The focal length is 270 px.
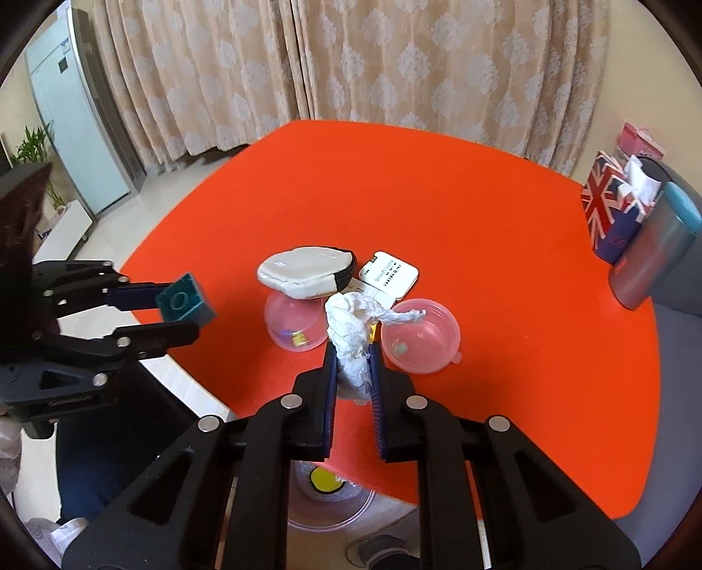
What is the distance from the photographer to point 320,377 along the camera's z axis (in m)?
0.093

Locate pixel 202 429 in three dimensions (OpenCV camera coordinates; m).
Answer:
(-0.043, 0.042, 0.062)

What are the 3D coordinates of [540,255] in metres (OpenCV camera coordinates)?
(0.218, -0.032, 0.253)

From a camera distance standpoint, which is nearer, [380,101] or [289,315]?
[289,315]

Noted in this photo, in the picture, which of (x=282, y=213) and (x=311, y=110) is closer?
(x=282, y=213)

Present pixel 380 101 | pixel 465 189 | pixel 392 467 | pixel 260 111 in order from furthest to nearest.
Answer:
pixel 260 111 → pixel 380 101 → pixel 465 189 → pixel 392 467

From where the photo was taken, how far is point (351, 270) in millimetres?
212

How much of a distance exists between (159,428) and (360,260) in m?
0.347

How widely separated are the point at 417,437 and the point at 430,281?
0.632 feet

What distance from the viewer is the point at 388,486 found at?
148 mm

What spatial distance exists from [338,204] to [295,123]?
34.2 centimetres

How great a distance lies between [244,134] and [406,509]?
1.682 metres

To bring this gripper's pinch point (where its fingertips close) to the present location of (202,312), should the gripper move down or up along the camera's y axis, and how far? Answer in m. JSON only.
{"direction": "up", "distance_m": 0.020}

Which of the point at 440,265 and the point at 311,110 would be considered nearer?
the point at 440,265

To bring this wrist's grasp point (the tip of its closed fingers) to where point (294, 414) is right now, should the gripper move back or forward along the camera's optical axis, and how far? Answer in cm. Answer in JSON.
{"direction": "back", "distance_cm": 5.6}

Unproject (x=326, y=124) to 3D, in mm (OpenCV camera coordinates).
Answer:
(-51, -335, 494)

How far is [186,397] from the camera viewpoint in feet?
2.125

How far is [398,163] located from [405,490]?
0.398 meters

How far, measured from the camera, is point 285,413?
72mm

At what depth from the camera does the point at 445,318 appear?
0.197 m

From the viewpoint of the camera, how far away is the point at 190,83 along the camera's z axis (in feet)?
3.053

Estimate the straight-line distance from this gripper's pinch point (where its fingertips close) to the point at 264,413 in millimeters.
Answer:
63

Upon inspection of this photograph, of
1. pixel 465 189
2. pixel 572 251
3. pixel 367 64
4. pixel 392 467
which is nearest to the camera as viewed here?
pixel 392 467

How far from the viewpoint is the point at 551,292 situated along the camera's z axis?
0.738 feet

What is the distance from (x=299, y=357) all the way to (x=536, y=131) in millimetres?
1295

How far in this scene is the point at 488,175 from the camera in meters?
0.348

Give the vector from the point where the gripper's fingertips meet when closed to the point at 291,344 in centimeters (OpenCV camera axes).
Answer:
(-4.9, 1.3, 8.5)
